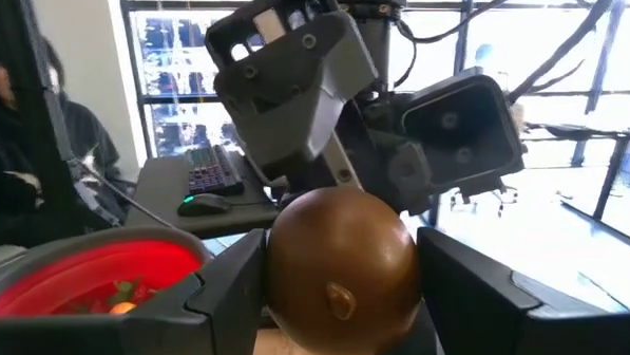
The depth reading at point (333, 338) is 0.09 m.
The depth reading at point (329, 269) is 0.09 m.
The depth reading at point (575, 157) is 3.58 m.
